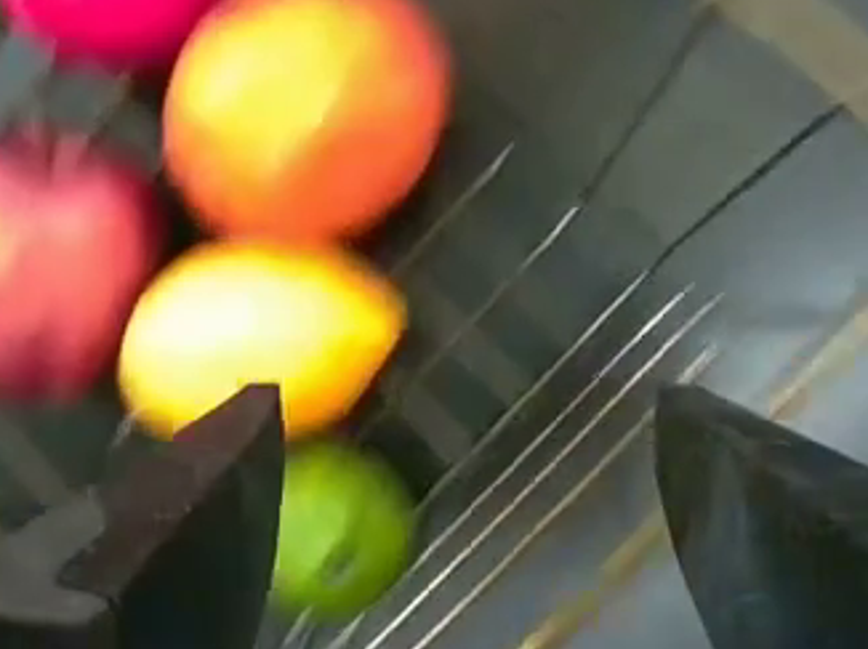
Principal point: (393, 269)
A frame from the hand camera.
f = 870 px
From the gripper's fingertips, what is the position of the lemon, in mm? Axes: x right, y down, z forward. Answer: [-45, -2, 120]
